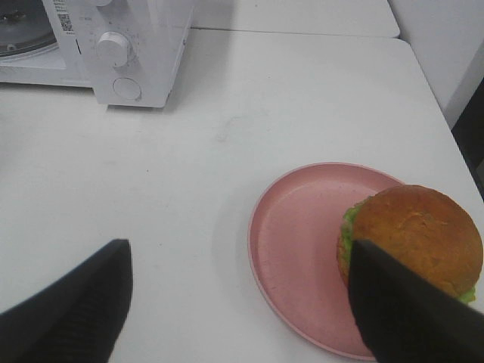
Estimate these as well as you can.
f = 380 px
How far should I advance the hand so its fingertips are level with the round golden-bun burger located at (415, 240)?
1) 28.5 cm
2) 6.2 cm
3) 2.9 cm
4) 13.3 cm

4)

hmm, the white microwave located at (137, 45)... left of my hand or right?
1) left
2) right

1)

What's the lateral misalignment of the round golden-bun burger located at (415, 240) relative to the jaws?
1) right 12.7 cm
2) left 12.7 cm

1)

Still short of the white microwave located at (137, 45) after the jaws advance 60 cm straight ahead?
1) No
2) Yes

1)

